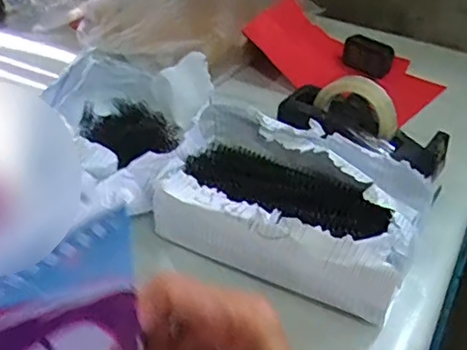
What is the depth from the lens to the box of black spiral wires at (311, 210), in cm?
58.0
